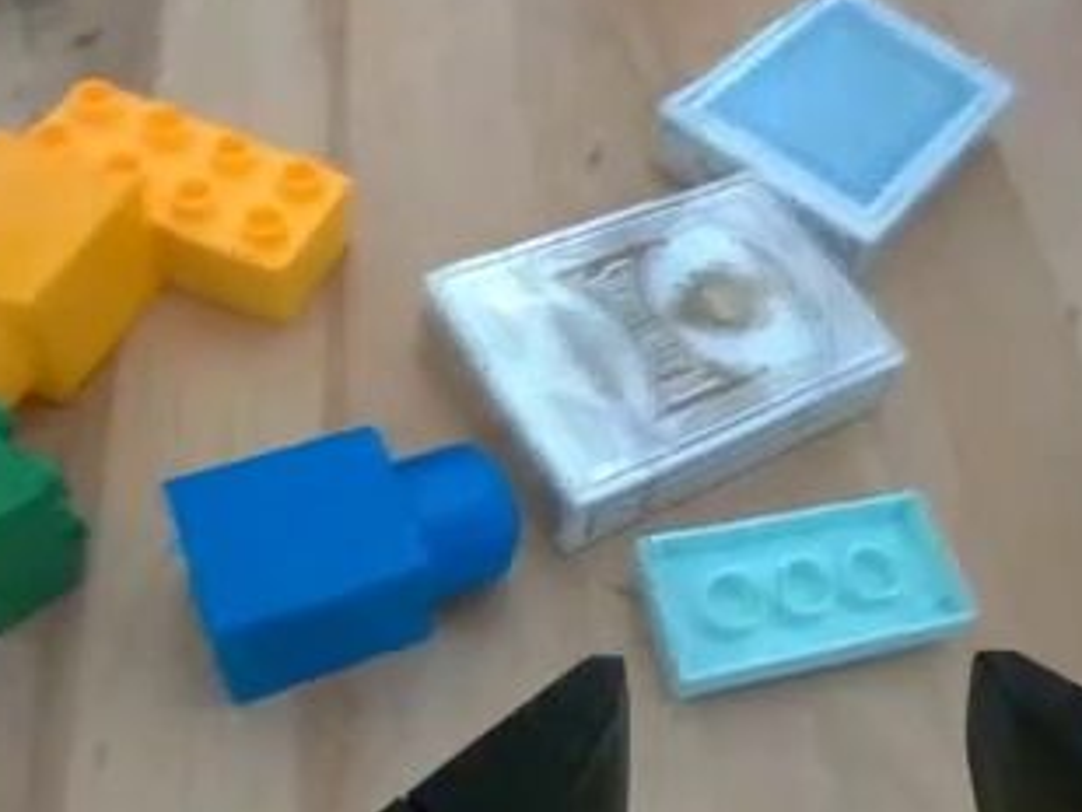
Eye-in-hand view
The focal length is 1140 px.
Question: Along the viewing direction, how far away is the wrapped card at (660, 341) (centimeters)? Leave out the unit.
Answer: 24.7

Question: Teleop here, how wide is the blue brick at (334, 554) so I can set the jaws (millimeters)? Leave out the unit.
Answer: 41

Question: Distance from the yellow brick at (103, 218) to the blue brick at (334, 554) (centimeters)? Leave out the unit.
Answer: 8.8

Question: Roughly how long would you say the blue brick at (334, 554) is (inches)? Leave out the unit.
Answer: 2.3

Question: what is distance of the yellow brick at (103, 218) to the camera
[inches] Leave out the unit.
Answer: 8.6

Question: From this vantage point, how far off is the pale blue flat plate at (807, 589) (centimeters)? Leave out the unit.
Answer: 23.4

